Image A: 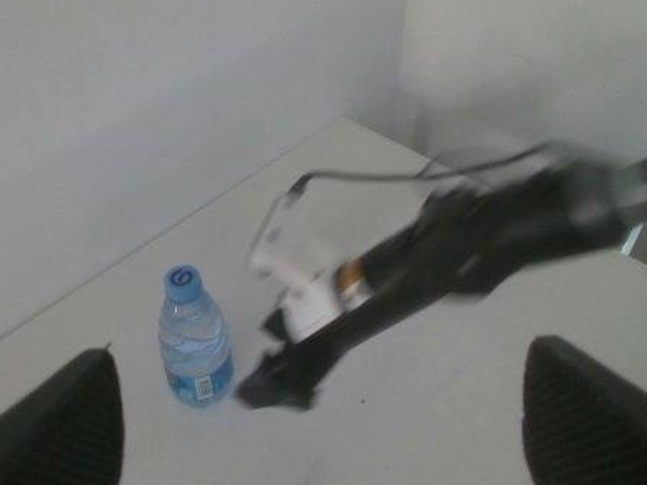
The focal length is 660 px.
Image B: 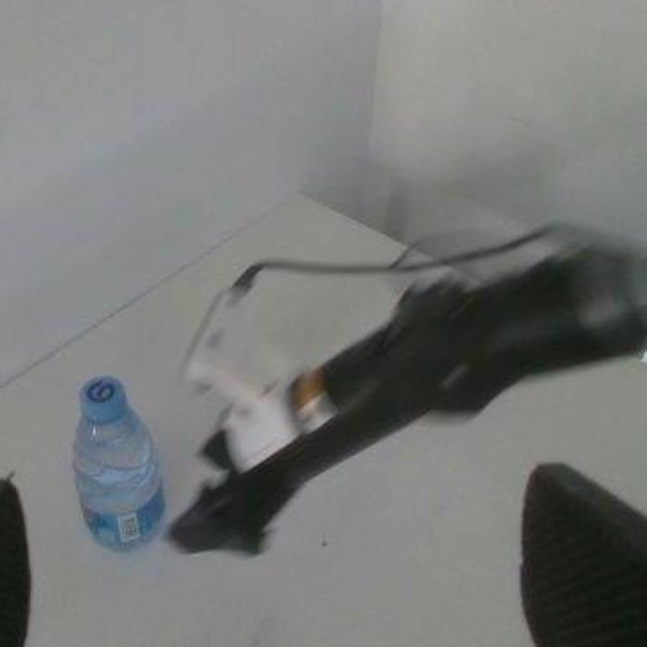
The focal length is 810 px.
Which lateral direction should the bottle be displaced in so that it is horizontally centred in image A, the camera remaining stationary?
right
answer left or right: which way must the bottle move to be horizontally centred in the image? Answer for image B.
right
